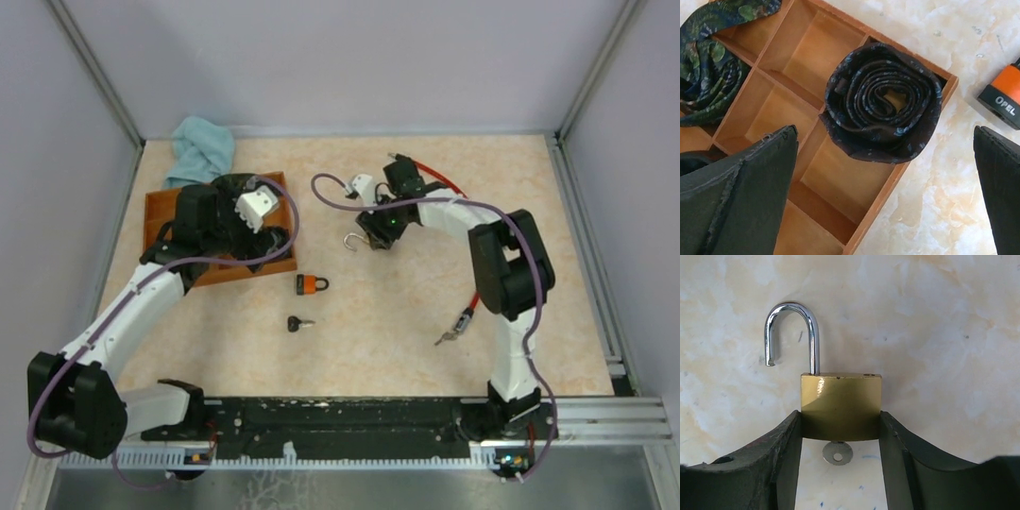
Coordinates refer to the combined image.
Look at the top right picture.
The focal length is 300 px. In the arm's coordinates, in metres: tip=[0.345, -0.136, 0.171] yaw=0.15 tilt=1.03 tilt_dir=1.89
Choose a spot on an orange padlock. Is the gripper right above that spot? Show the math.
Orange padlock: pixel (1017, 92)
Spot straight below the gripper: (916, 134)
Offset right in the picture ≈ 0.079 m
Offset up in the picture ≈ 0.037 m
Picture right, in the arm's axes = (cos(yaw), sin(yaw)) = (cos(0.15), sin(0.15)) = (0.989, 0.149)
Picture up, in the arm's axes = (-sin(yaw), cos(yaw)) = (-0.149, 0.989)
Move = offset right × picture right + offset up × picture up = 0.079 × (0.989, 0.149) + 0.037 × (-0.149, 0.989) = (0.073, 0.048) m
Target = tip + move = (0.345, -0.136) + (0.073, 0.048) = (0.418, -0.088) m
Length of the move = √(0.073² + 0.048²) = 0.087 m
Lined up (within 0.02 m)? 0.087 ≥ 0.02, so no
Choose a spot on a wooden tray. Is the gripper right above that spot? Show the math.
Wooden tray: pixel (821, 46)
Spot straight below the gripper: (916, 134)
Offset right in the picture ≈ -0.112 m
Offset up in the picture ≈ 0.095 m
Picture right, in the arm's axes = (cos(yaw), sin(yaw)) = (cos(0.15), sin(0.15)) = (0.989, 0.149)
Picture up, in the arm's axes = (-sin(yaw), cos(yaw)) = (-0.149, 0.989)
Move = offset right × picture right + offset up × picture up = -0.112 × (0.989, 0.149) + 0.095 × (-0.149, 0.989) = (-0.125, 0.077) m
Target = tip + move = (0.345, -0.136) + (-0.125, 0.077) = (0.220, -0.059) m
Length of the move = √((-0.125)² + 0.077²) = 0.147 m
Lined up (within 0.02 m)? 0.147 ≥ 0.02, so no
